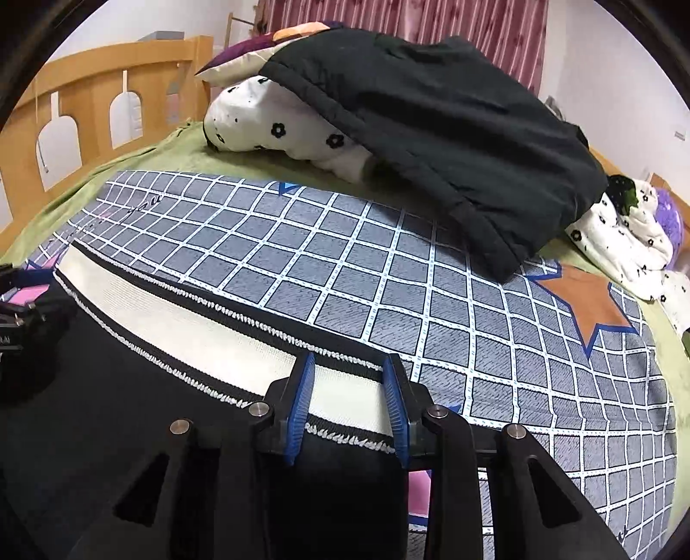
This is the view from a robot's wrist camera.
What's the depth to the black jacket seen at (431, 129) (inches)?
Depth: 9.7 in.
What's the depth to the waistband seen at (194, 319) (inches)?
Depth: 4.0 in.
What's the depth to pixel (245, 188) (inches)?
Depth: 11.8 in.
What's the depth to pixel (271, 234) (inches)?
Depth: 10.5 in.
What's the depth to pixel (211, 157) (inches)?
Depth: 18.3 in.
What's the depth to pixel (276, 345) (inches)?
Depth: 3.8 in.
